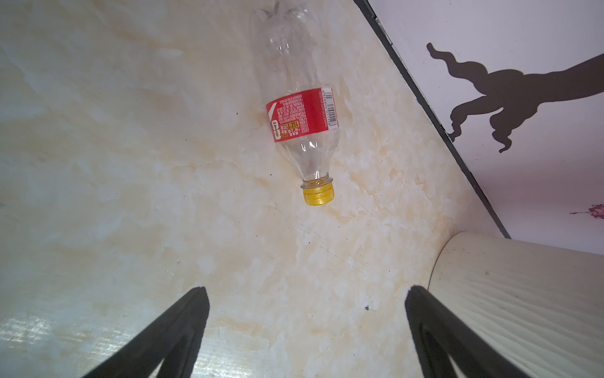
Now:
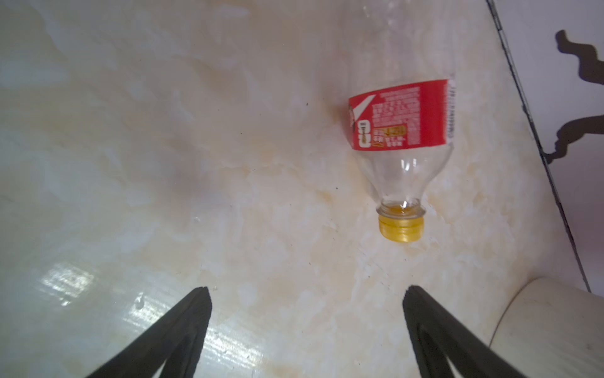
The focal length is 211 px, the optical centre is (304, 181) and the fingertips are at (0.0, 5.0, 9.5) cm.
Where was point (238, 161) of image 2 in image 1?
[186, 161]
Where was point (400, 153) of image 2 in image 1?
[299, 139]
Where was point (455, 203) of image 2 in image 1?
[374, 178]
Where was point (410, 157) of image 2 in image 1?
[306, 141]
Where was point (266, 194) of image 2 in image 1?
[212, 184]
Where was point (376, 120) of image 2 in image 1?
[280, 119]
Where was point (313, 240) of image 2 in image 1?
[256, 217]
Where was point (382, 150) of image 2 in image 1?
[287, 139]
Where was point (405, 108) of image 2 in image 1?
[296, 109]
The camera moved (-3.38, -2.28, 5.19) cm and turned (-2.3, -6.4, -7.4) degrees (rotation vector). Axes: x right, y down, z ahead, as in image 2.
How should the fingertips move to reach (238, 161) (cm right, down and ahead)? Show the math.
In image 1: (186, 161)
Lens distortion: small
Corrected for the turn = (186, 161) rotated by (2.3, 6.4, 7.4) degrees = (218, 141)
Parallax in x = 218 - 238 = -20 px
Pixels from centre = 218 - 304 = -86 px
Depth = (focal length * move right - pixels from centre * move ahead) / parallax = (211 * (-3.38) - (-86) * 5.19) / (-20) = (-713.18 - (-446.34)) / (-20) = -266.84 / (-20) = 13.3 cm
Right of the camera = (x - centre x) * depth / focal length = (238 - 304) * 13.3 / 211 = -4.2 cm
Down from the camera = (y - centre y) * depth / focal length = (161 - 181) * 13.3 / 211 = -1.3 cm
From the fingertips = (right, down, depth) - fingertips = (-4.2, -1.3, 13.3) - (0.0, 5.0, 9.5) = (-4.2, -6.3, 3.8) cm
Between the fingers? no
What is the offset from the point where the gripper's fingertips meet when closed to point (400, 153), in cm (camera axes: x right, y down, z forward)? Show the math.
In image 1: (299, 139)
Lens distortion: small
Corrected for the turn = (299, 139) rotated by (2.3, 6.4, 7.4) degrees = (329, 131)
Parallax in x = 329 - 400 = -71 px
Pixels from centre = 329 - 304 = 25 px
Depth = (focal length * move right - pixels from centre * move ahead) / parallax = (211 * (-3.38) - 25 * 5.19) / (-71) = (-713.18 - 129.75) / (-71) = -842.93 / (-71) = 11.9 cm
Right of the camera = (x - centre x) * depth / focal length = (400 - 304) * 11.9 / 211 = 5.4 cm
Down from the camera = (y - centre y) * depth / focal length = (153 - 181) * 11.9 / 211 = -1.6 cm
From the fingertips = (right, down, depth) - fingertips = (5.4, -1.6, 11.9) - (0.0, 5.0, 9.5) = (5.4, -6.6, 2.4) cm
Between the fingers? no
